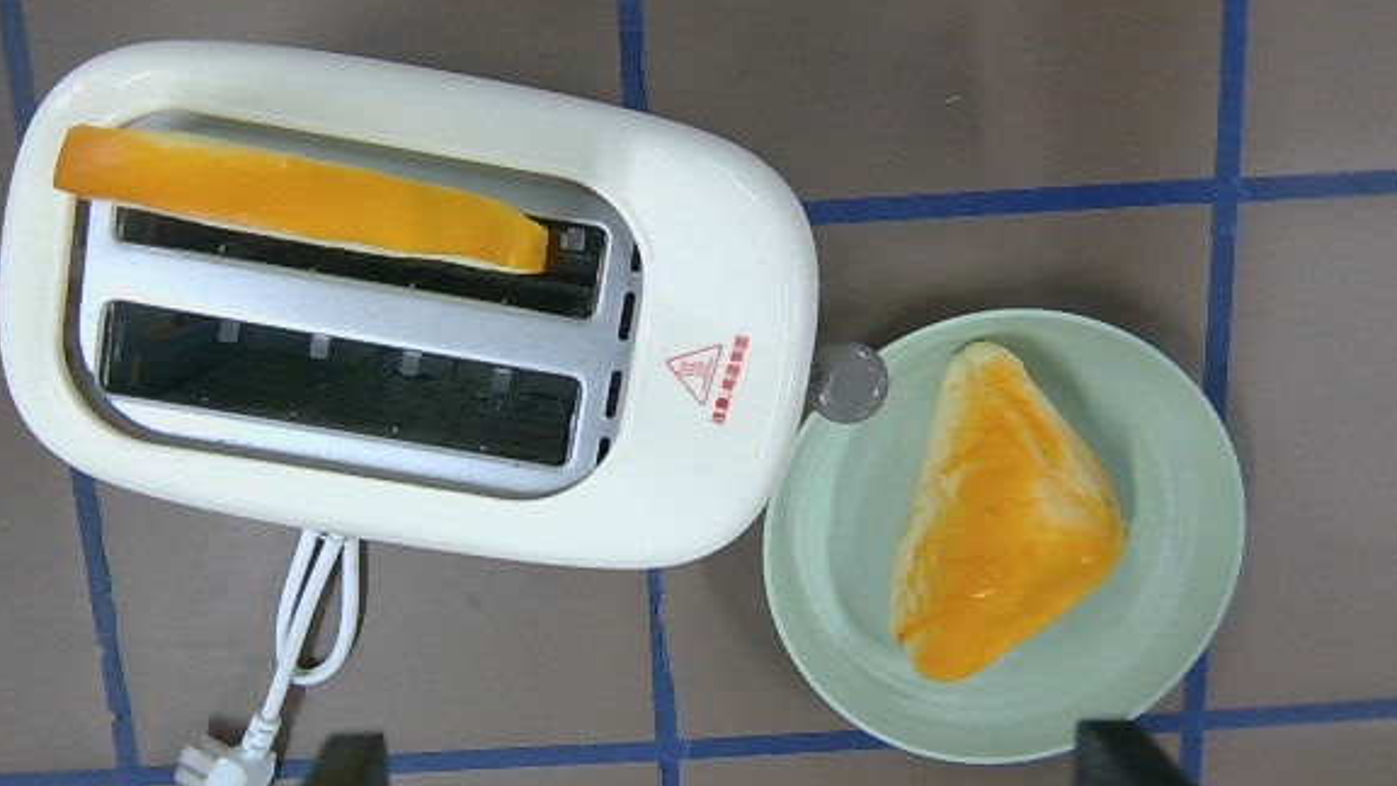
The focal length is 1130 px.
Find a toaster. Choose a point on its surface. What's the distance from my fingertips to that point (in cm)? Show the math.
Where the fingertips would meet: pixel (723, 748), depth ~ 16.0 cm
Toaster: pixel (595, 413), depth ~ 31.0 cm
Ahead = object depth - fingertip depth = 31.0 - 16.0 = 15.0 cm
Right of the fingertips ~ -2.4 cm
Down from the fingertips ~ -3.8 cm
Total distance = sqrt(ahead**2 + right**2 + down**2) = sqrt(15.0**2 + (-2.4)**2 + (-3.8)**2) = 15.7 cm
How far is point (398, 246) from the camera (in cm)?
23.2
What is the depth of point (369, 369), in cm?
34.6
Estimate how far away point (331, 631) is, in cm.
49.6
